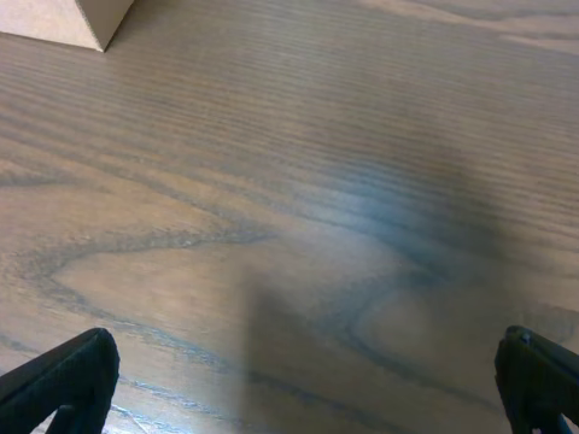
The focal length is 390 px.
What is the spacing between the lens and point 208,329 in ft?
0.574

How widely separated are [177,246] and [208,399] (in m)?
0.070

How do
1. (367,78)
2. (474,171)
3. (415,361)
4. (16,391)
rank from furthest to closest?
1. (367,78)
2. (474,171)
3. (415,361)
4. (16,391)

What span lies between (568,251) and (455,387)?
0.094 metres

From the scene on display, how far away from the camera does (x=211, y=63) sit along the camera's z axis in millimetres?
240

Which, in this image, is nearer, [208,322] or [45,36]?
[208,322]

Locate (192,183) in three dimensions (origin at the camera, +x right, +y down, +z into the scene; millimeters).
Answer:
(-50, -17, 205)

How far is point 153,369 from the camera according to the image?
0.168m

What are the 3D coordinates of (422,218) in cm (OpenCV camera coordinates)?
(6.9, 0.1, 19.9)

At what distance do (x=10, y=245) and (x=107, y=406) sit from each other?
134 millimetres

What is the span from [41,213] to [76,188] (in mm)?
20

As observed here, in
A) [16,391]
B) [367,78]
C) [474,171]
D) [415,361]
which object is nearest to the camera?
[16,391]

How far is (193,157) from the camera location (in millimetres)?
212

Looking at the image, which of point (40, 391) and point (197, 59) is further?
point (197, 59)

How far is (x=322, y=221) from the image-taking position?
0.198 metres

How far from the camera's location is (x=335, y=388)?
0.543 feet

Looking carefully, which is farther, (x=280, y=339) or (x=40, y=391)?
(x=280, y=339)

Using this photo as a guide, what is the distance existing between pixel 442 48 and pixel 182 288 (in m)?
0.217

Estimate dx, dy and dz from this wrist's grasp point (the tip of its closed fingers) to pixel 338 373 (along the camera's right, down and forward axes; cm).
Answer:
(1.8, 3.3, 7.3)

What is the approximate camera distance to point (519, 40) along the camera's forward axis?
0.839ft

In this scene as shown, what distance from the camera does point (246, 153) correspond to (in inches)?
8.40

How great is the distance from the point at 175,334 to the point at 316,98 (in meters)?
0.150

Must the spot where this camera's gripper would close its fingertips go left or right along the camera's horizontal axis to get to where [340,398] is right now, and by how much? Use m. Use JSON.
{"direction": "right", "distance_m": 0.019}

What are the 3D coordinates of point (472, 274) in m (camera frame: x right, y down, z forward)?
(0.089, 0.028, 0.187)

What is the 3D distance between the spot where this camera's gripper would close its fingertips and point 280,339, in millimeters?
82

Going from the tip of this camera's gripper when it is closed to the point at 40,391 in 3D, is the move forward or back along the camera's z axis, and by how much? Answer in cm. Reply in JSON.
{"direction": "back", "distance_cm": 2.4}

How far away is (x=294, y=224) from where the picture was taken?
19.7 centimetres
